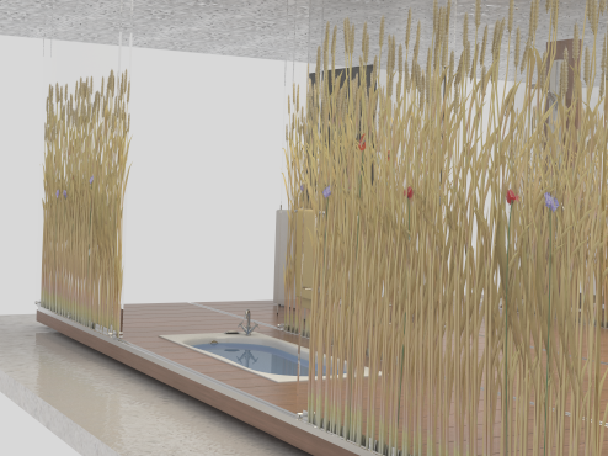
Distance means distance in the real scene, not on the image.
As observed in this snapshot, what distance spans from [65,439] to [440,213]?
257 centimetres

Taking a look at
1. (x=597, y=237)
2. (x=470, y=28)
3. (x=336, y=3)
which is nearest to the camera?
(x=597, y=237)

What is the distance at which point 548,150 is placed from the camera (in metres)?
3.37

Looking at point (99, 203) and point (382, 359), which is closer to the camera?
point (382, 359)

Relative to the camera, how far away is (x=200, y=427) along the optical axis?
5.35 m

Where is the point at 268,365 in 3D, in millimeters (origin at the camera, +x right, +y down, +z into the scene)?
(-206, 805, 6451)

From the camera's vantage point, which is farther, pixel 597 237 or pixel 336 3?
pixel 336 3

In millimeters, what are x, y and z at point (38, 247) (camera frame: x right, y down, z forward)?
(-2063, 147, 8486)

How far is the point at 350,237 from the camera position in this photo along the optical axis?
14.4ft

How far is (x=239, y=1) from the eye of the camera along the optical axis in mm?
10704

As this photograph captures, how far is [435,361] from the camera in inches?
153

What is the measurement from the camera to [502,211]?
11.7ft

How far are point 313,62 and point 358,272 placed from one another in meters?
0.97

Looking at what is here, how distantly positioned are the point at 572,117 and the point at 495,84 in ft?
1.29

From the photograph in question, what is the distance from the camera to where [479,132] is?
367cm

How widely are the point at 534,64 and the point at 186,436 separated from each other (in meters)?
2.60

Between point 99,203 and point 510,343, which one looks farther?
point 99,203

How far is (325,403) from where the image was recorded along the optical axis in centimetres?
457

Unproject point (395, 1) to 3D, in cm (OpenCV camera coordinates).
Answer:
(35, -86, 412)

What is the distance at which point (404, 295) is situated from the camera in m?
4.06

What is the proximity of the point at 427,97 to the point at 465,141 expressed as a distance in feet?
0.93

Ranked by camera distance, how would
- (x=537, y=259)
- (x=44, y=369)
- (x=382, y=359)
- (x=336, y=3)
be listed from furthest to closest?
(x=44, y=369)
(x=336, y=3)
(x=382, y=359)
(x=537, y=259)

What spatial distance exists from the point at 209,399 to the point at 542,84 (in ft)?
9.47
